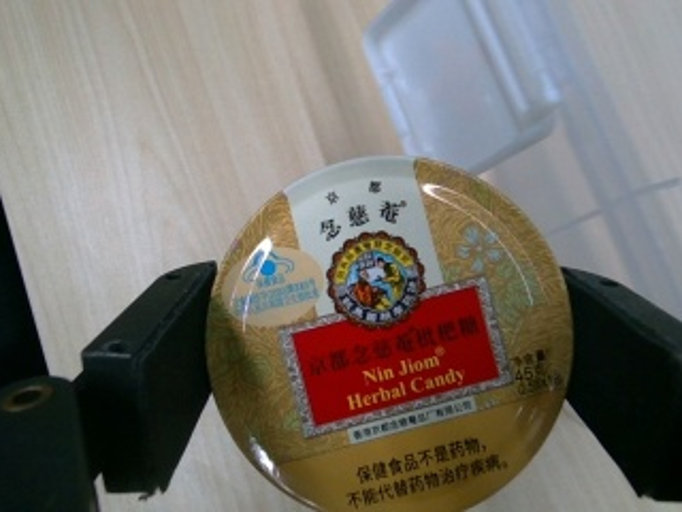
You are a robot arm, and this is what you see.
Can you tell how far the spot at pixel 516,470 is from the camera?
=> Approximately 3.0 in
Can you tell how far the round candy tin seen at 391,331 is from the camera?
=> Approximately 3.0 in
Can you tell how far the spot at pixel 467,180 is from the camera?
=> Approximately 3.1 in
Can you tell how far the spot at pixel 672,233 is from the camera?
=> Approximately 8.7 in
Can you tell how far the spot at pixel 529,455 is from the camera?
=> Approximately 3.0 in
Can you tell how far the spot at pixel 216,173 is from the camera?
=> Approximately 8.5 in
